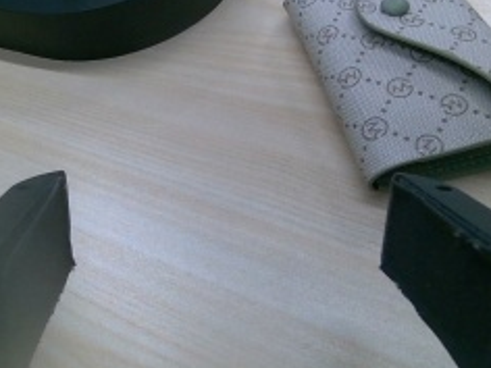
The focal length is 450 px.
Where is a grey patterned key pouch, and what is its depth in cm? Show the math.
Pixel: (421, 67)
Edges: (327, 96), (485, 21)
Span in the image = √((485 - 327)² + (96 - 21)²) = 175 px
Actual span ≈ 6.2 cm
Depth = focal length · actual span / span in the image = 450 · 6.2 / 175 = 15.9 cm
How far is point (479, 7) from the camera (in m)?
0.20
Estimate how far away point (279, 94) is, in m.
0.19
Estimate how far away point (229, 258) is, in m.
0.16
